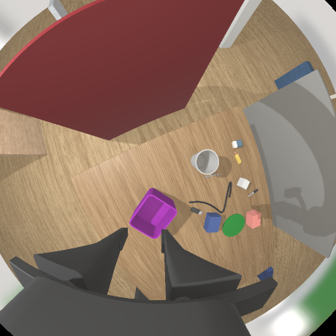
Q: the surface at (25, 228) or the cup at (205, 161) nearer to camera
A: The cup at (205, 161) is nearer the lens.
Q: Could you check if the bin at (153, 213) is closer to the camera than 20 cm? (Y/N)
A: N
Q: Assess if the surface at (110, 107) is at a larger distance from the camera than the plug at (195, 210). (Y/N)
A: Y
Q: the camera and the surface at (174, 178) more than 80 cm apart? (Y/N)
A: N
Q: Checking: how far is the surface at (175, 88) from the block at (212, 222)?
A: I'd say 66.8 cm.
Q: How far does the block at (212, 222) lie from the point of view of this shot?
A: It's 45.1 cm away.
Q: Work out how far the bin at (153, 213) is from the plug at (195, 210).
A: 14.7 cm
Q: Roughly how far is the cup at (205, 161) from the surface at (57, 107) in the actual scene?
A: Best guess: 54.9 cm.
